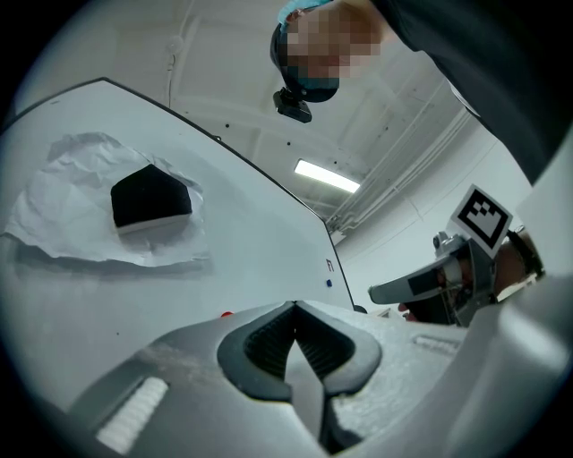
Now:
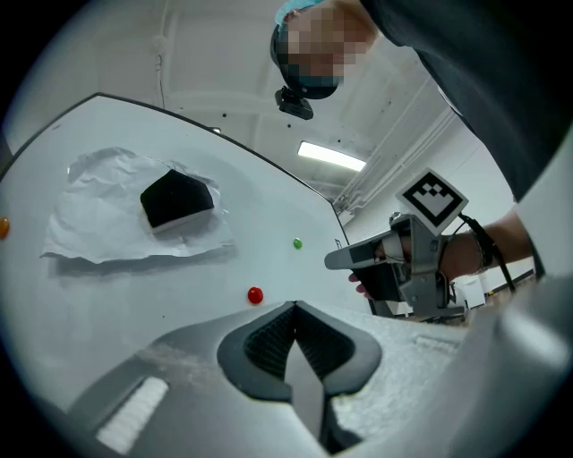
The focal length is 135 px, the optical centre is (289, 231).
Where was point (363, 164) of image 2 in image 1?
[358, 186]
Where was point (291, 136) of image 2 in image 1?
[289, 153]
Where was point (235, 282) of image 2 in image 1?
[207, 301]
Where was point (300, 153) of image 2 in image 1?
[296, 171]
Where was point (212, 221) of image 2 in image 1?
[188, 228]
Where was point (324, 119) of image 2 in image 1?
[323, 140]
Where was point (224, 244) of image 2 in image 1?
[196, 257]
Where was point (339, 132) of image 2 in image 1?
[336, 154]
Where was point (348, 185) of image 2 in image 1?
[341, 206]
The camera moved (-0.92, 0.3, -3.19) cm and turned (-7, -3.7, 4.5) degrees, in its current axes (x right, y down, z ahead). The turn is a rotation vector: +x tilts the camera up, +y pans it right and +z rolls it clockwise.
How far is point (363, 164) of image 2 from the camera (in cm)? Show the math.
Same point in image 1: (358, 186)
Lens distortion: too large to triangulate
Estimated depth ≈ 194.7 cm
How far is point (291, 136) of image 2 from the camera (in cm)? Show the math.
Same point in image 1: (289, 153)
Lens distortion: too large to triangulate
Estimated depth ≈ 217.4 cm
